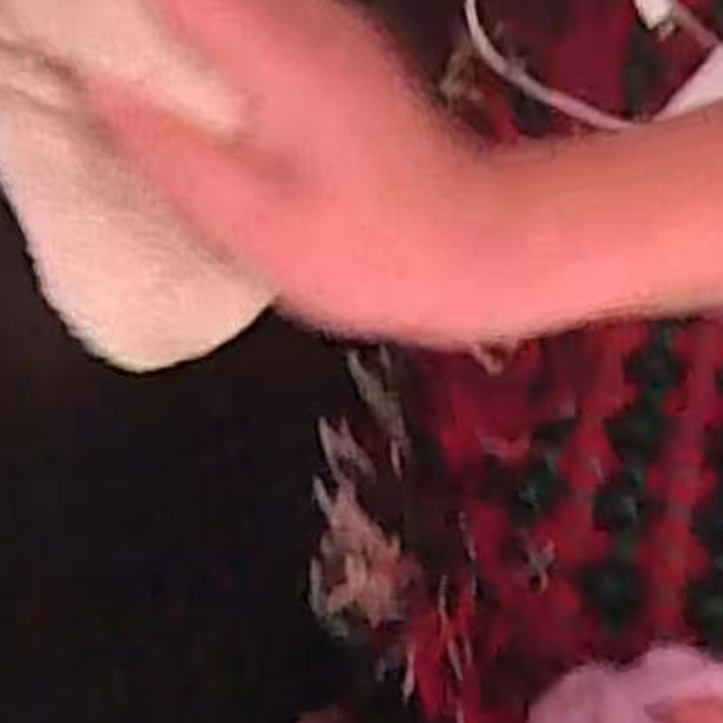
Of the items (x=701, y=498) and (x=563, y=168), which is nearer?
(x=563, y=168)

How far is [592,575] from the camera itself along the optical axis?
46.1cm

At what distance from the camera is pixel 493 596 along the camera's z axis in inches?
17.64

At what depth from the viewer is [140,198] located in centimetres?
30.6

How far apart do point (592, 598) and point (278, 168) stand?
227 millimetres

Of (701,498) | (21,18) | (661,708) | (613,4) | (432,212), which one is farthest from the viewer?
(613,4)

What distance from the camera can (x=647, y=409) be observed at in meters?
0.500

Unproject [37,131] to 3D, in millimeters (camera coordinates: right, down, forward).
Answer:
(-78, -55, 294)

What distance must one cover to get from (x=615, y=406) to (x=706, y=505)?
0.052 metres

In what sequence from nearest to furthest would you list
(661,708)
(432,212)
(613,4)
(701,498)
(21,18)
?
(21,18), (432,212), (661,708), (701,498), (613,4)

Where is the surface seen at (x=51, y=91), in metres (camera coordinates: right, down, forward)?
(-0.074, -0.064, 0.292)

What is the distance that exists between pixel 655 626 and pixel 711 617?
21mm

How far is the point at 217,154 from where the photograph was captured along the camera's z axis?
0.307m

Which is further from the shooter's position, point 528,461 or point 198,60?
point 528,461

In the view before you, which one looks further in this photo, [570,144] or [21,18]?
[570,144]

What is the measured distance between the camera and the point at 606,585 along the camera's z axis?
1.510ft

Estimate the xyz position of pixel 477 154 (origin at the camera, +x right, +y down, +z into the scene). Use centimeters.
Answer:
(3.0, -5.4, 33.2)

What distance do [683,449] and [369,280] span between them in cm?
22.1

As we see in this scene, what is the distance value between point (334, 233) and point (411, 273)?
0.075ft

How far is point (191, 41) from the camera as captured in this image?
293mm

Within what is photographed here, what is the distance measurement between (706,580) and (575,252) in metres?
0.191

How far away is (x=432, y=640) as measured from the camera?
17.09 inches
